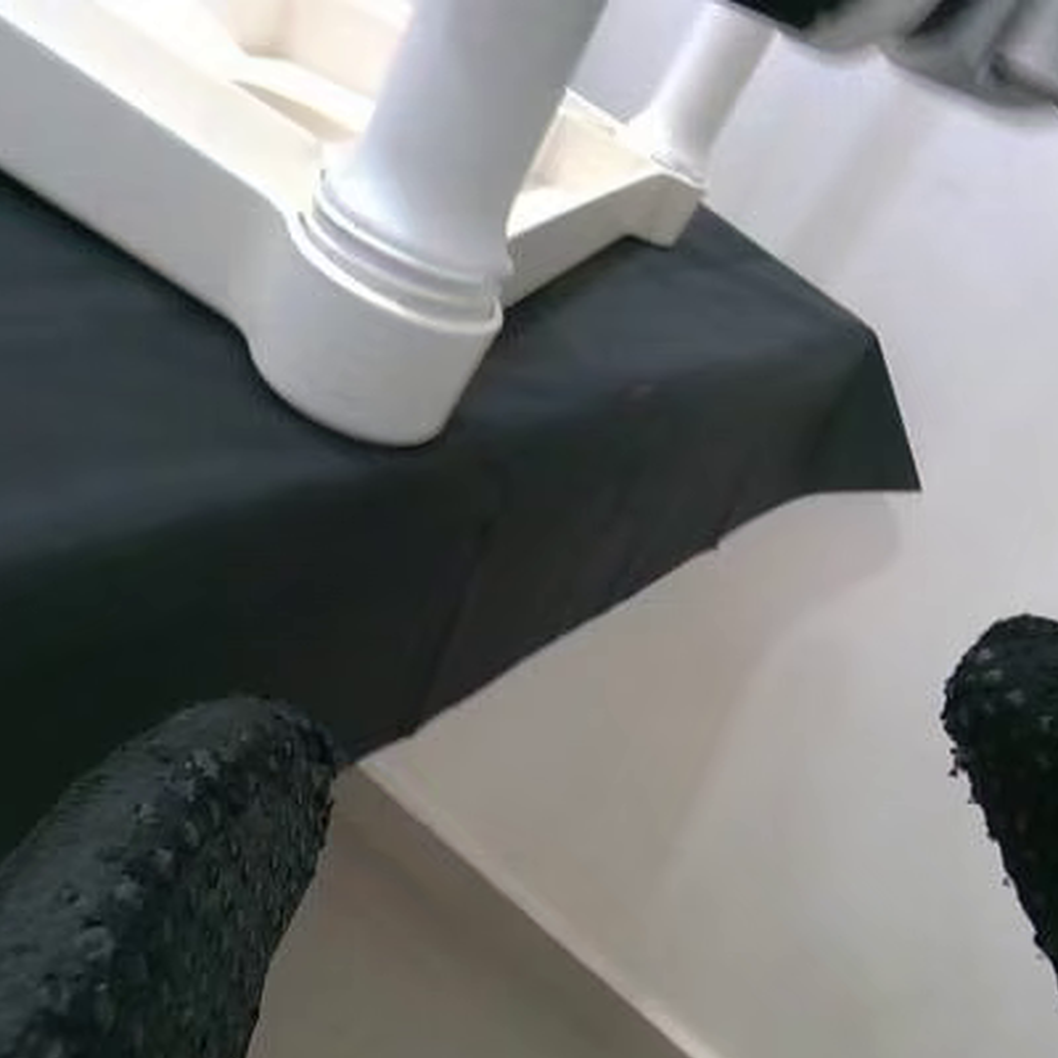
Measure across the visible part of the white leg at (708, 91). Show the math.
Actual span ~ 3.7 cm
Edge pixels: (669, 72), (733, 104)
Span in pixels = sqrt((733 - 669)**2 + (104 - 72)**2) = 72 px
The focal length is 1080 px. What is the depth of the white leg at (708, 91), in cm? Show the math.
Distance from the camera = focal length * actual span / span in pixels = 1080 * 3.7 / 72 = 55.5 cm
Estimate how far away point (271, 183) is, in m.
0.277
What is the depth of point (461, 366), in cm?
28.4
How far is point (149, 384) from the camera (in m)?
0.260
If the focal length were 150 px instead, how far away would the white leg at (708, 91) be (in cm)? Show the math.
Distance from the camera = focal length * actual span / span in pixels = 150 * 3.7 / 72 = 7.7 cm
